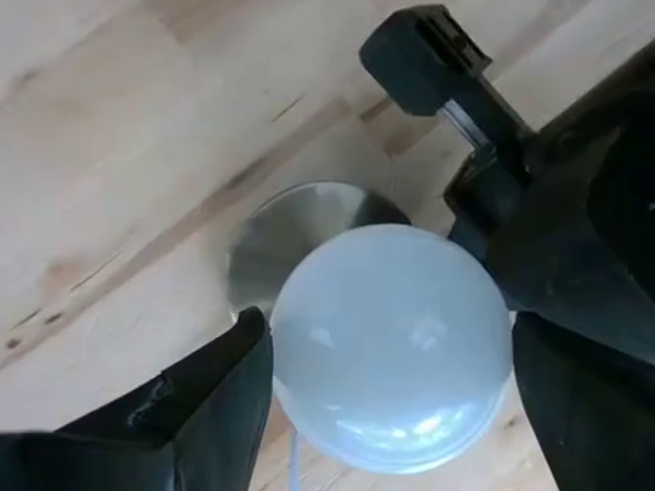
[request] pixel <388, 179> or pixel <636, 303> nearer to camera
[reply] pixel <636, 303>
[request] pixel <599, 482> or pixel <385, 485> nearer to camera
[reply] pixel <599, 482>
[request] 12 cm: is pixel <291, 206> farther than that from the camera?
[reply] yep
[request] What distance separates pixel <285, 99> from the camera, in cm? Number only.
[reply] 24.0
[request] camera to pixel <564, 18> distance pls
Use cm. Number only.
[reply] 25.3
